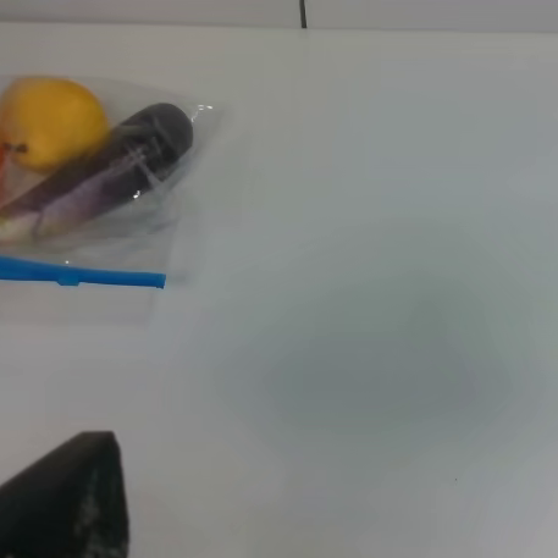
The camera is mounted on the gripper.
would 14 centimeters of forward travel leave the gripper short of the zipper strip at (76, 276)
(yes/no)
Yes.
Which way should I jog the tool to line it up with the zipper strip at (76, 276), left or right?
That's left.
